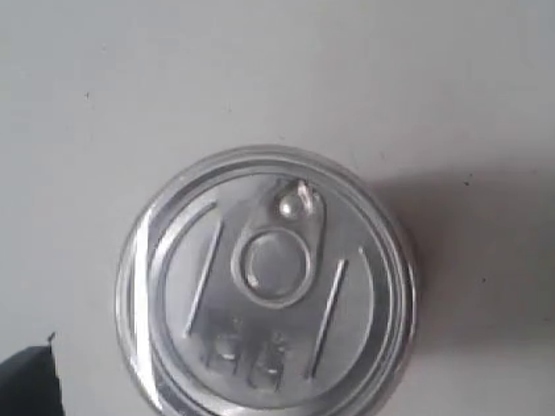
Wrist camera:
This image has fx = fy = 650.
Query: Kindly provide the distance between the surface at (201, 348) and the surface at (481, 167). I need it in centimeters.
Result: 15.4 centimeters.
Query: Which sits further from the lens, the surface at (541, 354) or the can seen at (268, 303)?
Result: The surface at (541, 354).
